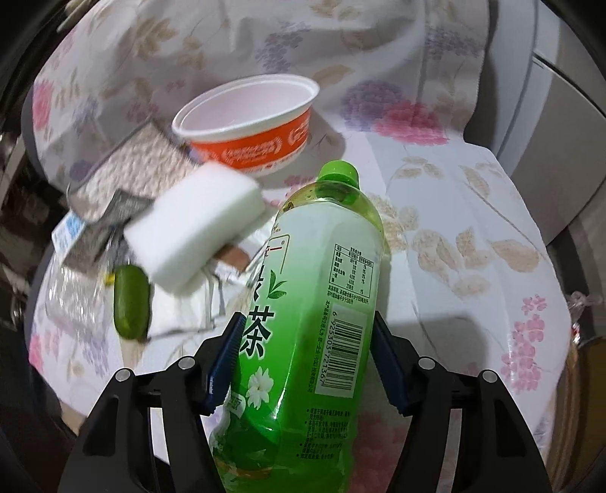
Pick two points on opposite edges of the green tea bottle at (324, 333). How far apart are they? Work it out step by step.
Physical size ~ 5.3 cm
Endpoints: (245, 320), (370, 341)
Apparent size = sqrt((370 - 245)**2 + (341 - 320)**2) = 127 px
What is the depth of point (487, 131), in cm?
30.0
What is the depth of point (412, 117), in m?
0.237
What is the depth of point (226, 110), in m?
0.221
